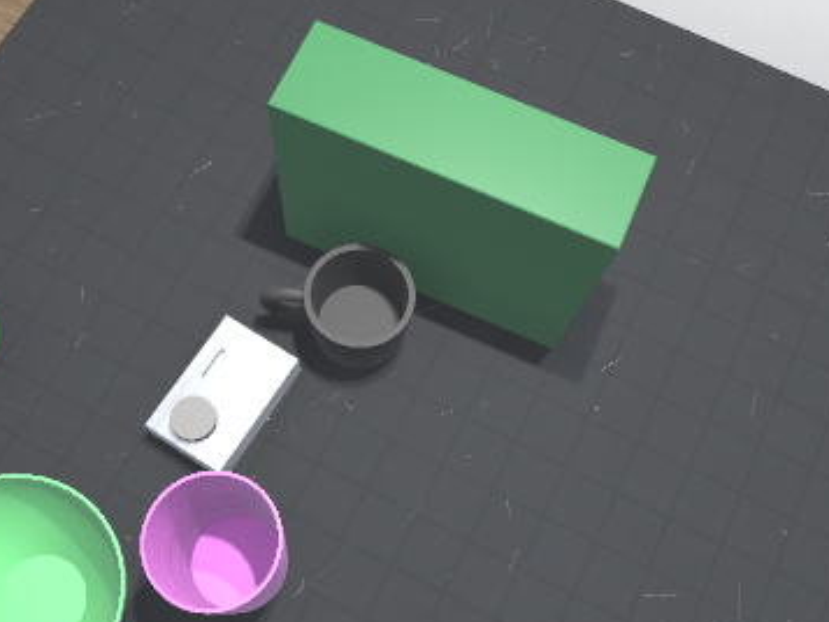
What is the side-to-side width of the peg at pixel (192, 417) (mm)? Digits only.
29
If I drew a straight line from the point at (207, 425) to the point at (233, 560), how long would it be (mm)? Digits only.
88
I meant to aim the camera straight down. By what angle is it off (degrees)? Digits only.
22
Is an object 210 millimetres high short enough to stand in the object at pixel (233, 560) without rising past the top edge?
no
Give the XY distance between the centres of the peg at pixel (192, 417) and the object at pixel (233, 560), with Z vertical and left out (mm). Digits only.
93
